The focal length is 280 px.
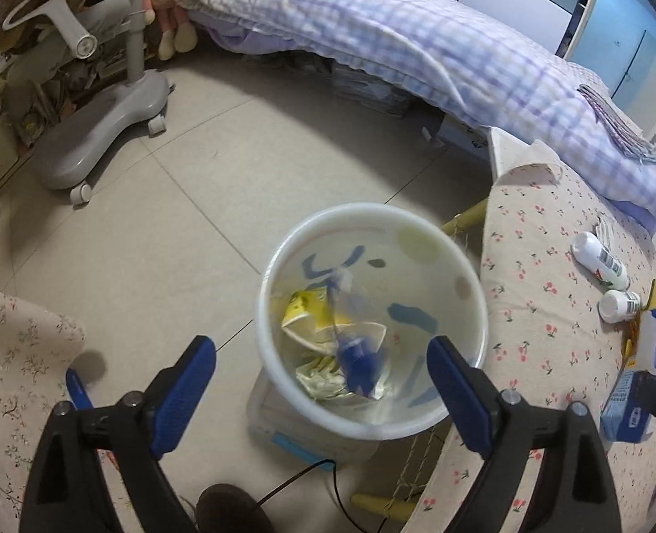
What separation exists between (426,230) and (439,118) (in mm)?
831

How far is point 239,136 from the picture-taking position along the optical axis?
27.74 inches

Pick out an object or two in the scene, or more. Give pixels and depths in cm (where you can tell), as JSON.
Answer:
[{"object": "checked quilt", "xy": [423, 54], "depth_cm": 41.5}, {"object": "white bin", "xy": [372, 317]}, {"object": "blurred blue packet", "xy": [361, 365]}]

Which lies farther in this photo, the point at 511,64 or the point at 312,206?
the point at 312,206

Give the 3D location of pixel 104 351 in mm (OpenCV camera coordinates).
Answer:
(-443, 170, 409)

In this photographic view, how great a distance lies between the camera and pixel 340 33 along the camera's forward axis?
0.494 metres

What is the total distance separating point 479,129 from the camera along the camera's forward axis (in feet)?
1.517

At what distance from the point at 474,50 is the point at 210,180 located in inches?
25.96

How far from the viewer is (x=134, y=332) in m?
0.440

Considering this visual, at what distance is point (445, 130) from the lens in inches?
30.87

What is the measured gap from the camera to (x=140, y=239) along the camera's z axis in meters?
0.528

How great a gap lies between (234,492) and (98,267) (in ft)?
1.774

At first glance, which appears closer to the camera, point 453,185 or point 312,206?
point 312,206

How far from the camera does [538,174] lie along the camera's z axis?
297mm

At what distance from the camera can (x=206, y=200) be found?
1.946 feet

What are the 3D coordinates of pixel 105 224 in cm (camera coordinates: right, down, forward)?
(-55.1, -10.3, 53.1)

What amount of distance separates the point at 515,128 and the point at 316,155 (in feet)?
1.602
